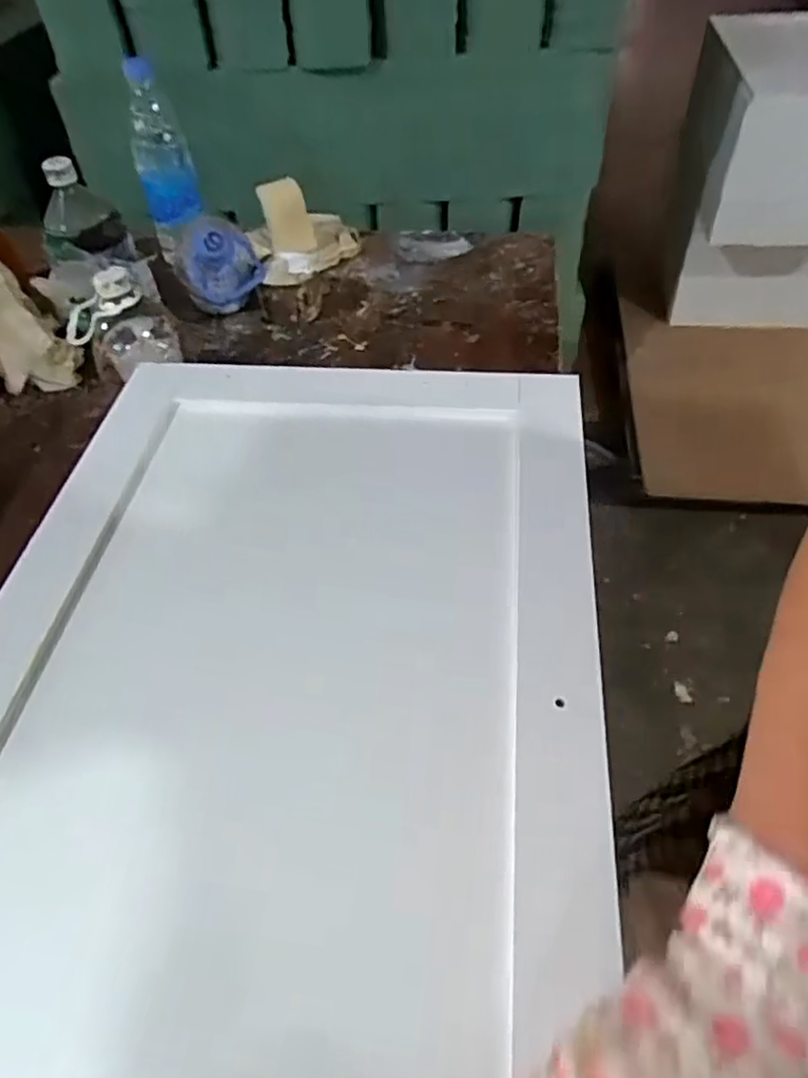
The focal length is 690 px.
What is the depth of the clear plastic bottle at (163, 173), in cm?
78.6
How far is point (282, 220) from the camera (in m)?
0.838
